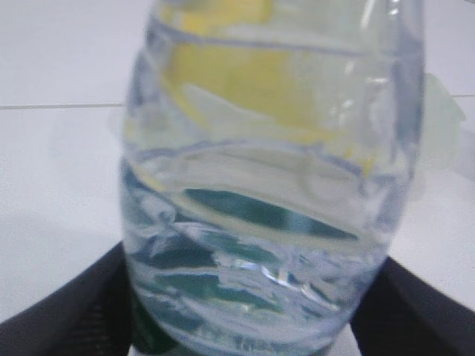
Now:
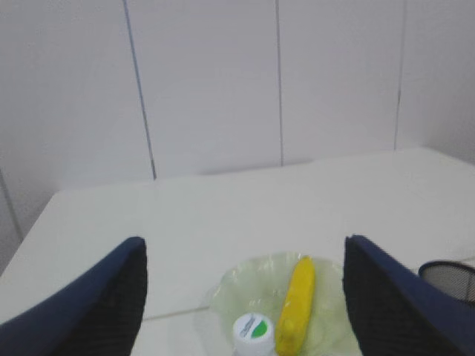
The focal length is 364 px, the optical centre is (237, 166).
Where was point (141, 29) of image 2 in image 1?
out of view
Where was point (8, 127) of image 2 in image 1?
out of view
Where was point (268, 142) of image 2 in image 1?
out of view
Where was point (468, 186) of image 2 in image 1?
out of view
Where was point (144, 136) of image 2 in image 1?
out of view
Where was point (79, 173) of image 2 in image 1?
out of view
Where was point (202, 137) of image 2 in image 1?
out of view
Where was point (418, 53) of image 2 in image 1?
out of view
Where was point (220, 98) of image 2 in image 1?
out of view
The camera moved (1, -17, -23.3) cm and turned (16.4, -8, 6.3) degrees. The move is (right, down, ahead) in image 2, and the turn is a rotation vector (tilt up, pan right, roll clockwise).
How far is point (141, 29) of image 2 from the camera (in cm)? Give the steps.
Same point in image 1: out of view, so can't triangulate
Depth by eye ≈ 92.9 cm
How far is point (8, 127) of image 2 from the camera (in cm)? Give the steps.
Same point in image 1: out of view, so can't triangulate
Depth by eye ≈ 94.0 cm
